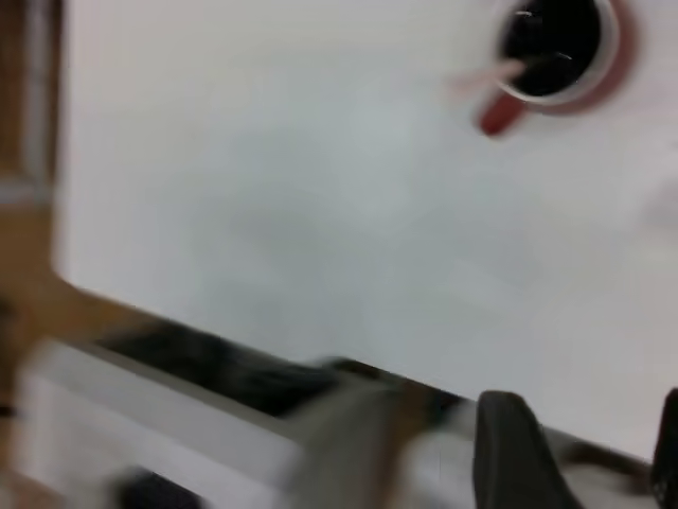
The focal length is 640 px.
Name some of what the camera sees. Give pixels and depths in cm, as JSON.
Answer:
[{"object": "cup", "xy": [556, 49], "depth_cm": 44.7}]

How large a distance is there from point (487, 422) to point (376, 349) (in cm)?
52.9

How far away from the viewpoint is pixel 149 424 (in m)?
0.710

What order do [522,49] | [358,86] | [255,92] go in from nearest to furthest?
1. [522,49]
2. [358,86]
3. [255,92]

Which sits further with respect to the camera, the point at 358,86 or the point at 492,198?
the point at 358,86

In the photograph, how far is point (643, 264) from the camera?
498 mm

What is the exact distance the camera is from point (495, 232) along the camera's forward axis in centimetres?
55.5

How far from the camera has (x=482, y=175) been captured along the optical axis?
55.2 cm

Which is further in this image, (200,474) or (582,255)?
(200,474)

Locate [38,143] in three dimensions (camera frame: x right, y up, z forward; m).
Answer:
(-0.888, 0.352, 1.961)

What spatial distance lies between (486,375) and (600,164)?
205 millimetres

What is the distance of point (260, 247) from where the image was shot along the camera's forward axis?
2.278ft

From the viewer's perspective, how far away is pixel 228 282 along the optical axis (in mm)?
726

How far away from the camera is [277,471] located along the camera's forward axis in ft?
2.100

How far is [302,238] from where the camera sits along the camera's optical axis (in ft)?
2.174

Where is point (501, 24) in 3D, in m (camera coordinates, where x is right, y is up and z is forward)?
(0.123, 0.173, 0.476)

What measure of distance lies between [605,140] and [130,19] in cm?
53.7

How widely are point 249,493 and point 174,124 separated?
40.7cm
